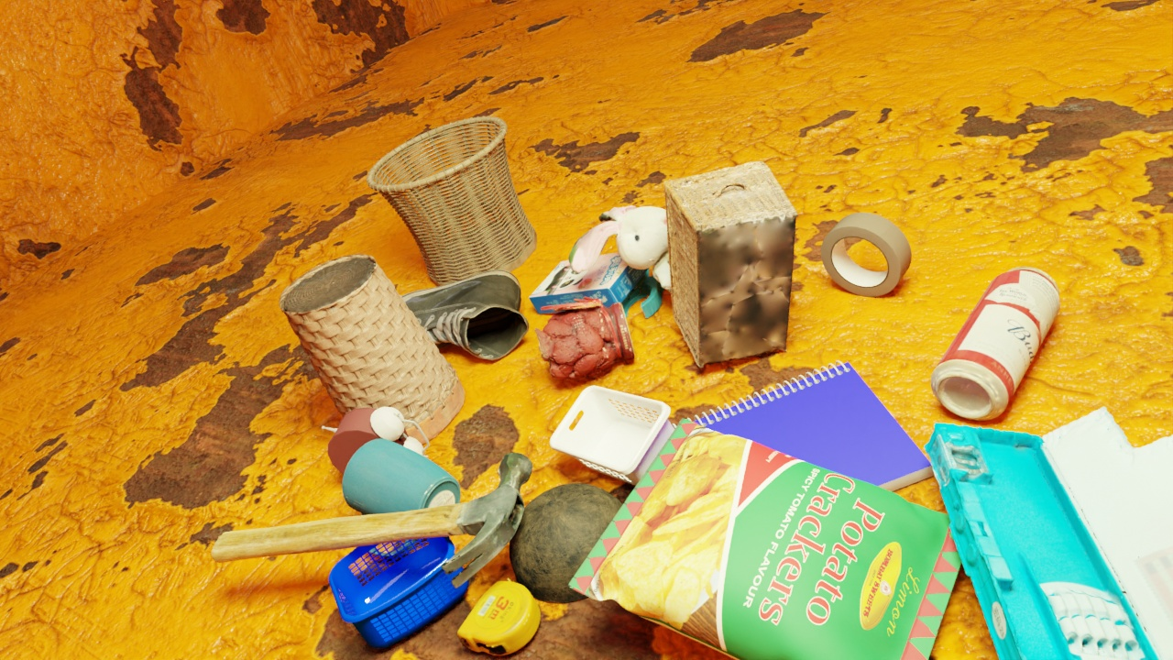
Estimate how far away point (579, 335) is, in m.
0.951
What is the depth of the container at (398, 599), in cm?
78.9
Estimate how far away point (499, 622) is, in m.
0.716
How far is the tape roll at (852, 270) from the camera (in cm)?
94.3
